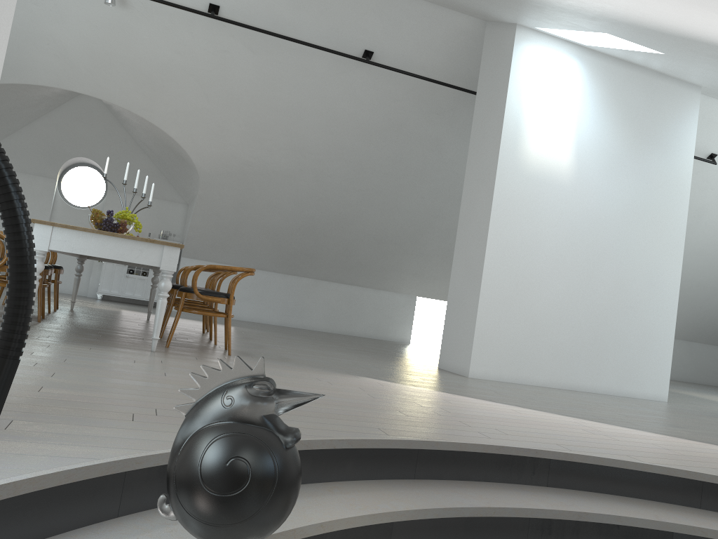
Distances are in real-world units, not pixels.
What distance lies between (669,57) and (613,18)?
1.57 metres

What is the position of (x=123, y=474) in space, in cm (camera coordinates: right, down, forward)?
(-70, 66, 185)

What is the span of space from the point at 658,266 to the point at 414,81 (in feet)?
12.3

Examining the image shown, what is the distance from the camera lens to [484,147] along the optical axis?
22.8 feet

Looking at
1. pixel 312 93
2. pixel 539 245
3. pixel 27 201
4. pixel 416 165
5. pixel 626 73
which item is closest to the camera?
pixel 539 245

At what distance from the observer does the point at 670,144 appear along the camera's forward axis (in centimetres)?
741

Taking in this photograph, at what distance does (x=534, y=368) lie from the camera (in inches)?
263

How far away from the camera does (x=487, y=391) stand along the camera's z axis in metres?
5.36

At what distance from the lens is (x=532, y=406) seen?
474 centimetres

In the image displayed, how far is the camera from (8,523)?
1.52m

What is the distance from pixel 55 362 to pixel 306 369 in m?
1.98

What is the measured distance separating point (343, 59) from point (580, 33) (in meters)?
2.77

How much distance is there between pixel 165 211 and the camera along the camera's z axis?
1105 centimetres

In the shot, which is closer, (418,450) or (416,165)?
(418,450)

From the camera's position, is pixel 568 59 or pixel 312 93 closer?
pixel 568 59

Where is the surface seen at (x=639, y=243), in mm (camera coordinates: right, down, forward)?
(3257, -89, 7208)

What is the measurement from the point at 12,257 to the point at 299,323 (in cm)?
1070

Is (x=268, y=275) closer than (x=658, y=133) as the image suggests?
No

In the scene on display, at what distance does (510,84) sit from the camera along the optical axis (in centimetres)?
670

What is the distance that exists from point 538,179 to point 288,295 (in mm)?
5532

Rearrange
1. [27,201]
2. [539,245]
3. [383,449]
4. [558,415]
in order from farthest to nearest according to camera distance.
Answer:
[27,201] > [539,245] > [558,415] > [383,449]

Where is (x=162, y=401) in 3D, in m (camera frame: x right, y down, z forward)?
(-0.88, 0.67, 2.77)

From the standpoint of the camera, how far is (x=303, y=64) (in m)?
7.72
